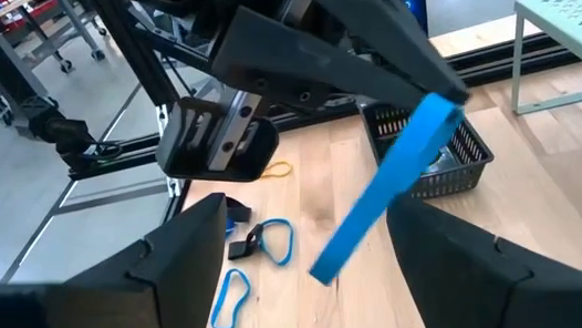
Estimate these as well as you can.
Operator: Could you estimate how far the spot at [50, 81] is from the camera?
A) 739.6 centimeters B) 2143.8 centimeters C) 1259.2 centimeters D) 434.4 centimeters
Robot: D
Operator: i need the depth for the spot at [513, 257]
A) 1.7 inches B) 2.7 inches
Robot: B
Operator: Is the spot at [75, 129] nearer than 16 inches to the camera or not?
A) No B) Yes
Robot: A
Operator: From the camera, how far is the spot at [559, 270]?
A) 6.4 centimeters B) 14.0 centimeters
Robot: A
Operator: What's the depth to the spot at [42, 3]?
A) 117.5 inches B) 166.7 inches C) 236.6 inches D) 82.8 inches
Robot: B
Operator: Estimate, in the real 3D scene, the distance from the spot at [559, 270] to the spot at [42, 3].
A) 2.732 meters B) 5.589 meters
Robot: B
